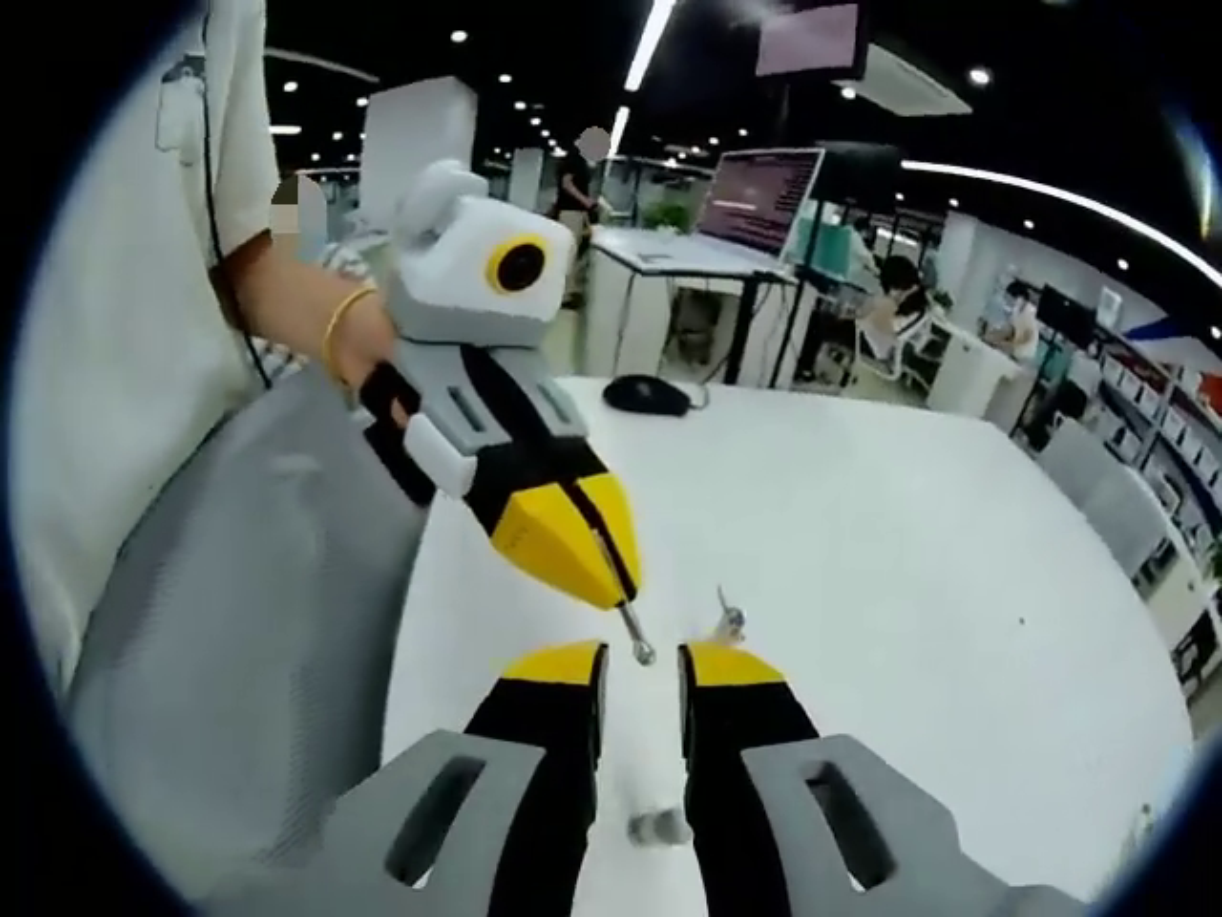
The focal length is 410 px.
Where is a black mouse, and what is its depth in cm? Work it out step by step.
Pixel: (631, 392)
Opposite edges: (604, 391), (687, 398)
Size in the image = √((687 - 604)² + (398 - 391)²) = 83 px
Physical size ≈ 10.5 cm
Depth = focal length · physical size / size in the image = 410 · 10.5 / 83 = 51.9 cm
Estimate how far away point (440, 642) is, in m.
0.228
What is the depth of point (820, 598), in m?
0.295
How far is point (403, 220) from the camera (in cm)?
12.5
